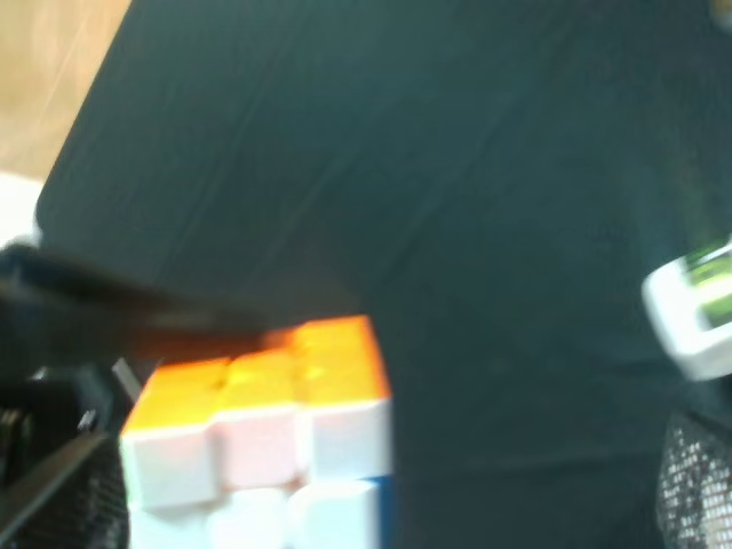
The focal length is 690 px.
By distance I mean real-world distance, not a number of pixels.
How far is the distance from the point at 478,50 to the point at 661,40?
11.6 cm

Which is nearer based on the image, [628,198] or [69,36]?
[628,198]

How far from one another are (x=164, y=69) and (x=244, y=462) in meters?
0.590

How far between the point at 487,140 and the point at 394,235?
86 millimetres

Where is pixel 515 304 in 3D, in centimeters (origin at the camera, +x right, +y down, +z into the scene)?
(8.6, 1.7, 40.8)

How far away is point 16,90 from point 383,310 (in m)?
1.129

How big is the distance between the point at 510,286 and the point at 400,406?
10.4 cm

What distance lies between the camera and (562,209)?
402mm

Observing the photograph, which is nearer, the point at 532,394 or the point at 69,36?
the point at 532,394

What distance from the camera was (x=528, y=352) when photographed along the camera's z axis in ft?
1.313

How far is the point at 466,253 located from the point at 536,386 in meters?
0.091

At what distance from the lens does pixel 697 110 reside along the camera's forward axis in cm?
37.2

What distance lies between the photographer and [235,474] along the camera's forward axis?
0.151 m

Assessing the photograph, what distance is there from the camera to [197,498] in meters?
0.150

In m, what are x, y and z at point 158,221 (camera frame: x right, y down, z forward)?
(-0.185, -0.048, 0.616)

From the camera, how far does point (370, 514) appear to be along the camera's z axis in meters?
0.153

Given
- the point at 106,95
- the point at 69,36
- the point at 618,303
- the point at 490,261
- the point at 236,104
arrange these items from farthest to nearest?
the point at 69,36 → the point at 106,95 → the point at 236,104 → the point at 490,261 → the point at 618,303

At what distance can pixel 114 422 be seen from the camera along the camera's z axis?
0.546 meters

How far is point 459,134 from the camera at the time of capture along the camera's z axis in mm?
449

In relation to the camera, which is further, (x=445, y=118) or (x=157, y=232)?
(x=157, y=232)

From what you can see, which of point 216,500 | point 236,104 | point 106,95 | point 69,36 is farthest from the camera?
point 69,36

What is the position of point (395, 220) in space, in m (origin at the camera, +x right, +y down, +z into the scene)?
(0.018, -0.037, 0.464)

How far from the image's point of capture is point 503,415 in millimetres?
405
